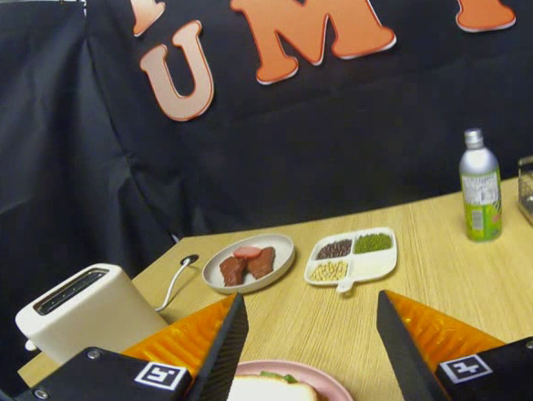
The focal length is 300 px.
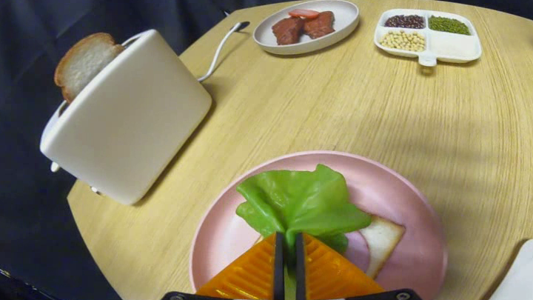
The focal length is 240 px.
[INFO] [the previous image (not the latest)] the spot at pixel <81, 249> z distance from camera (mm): 952
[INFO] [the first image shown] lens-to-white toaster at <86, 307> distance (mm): 320
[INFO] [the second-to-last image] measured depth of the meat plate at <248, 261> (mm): 594
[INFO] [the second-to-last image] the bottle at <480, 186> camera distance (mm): 346
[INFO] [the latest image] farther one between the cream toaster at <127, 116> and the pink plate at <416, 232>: cream toaster
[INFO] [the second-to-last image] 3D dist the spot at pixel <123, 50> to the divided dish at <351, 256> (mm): 1136
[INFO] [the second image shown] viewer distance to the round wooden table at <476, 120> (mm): 177
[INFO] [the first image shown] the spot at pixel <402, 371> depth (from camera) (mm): 90
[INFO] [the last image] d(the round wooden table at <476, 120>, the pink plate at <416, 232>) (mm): 150
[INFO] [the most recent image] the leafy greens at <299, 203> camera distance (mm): 158
